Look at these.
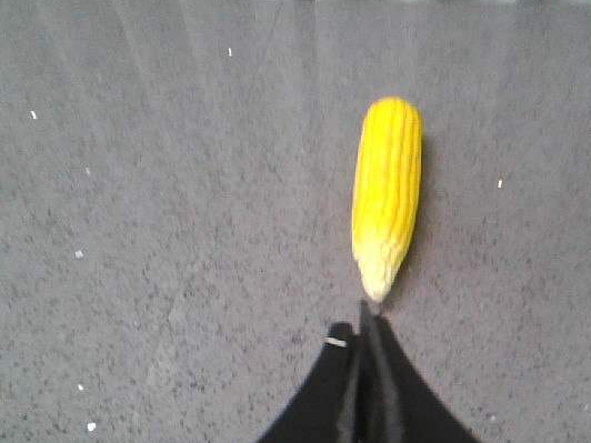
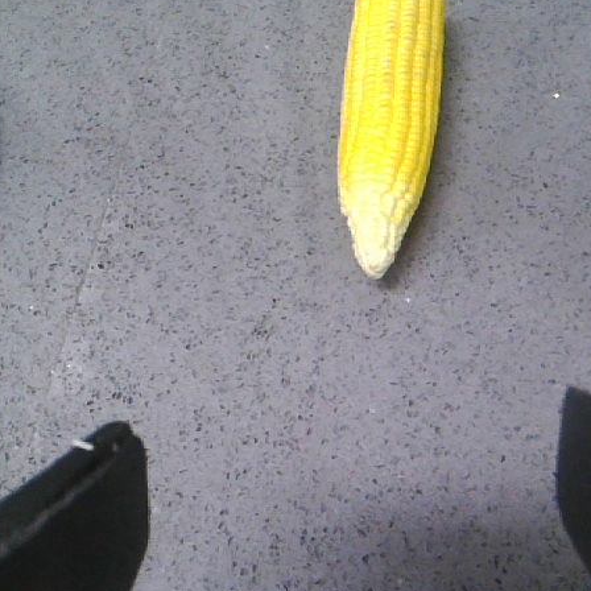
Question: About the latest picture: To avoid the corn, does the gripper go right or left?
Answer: left

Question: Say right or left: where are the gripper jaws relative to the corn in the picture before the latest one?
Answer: left

